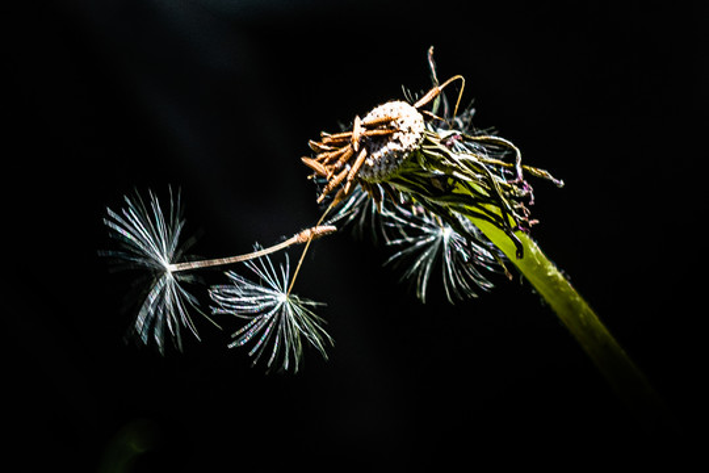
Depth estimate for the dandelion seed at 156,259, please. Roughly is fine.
~6 cm
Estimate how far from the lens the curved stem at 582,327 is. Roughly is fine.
~6 cm
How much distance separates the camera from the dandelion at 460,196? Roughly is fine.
~6 cm
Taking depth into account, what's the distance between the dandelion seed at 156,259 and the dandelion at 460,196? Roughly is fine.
~2 cm
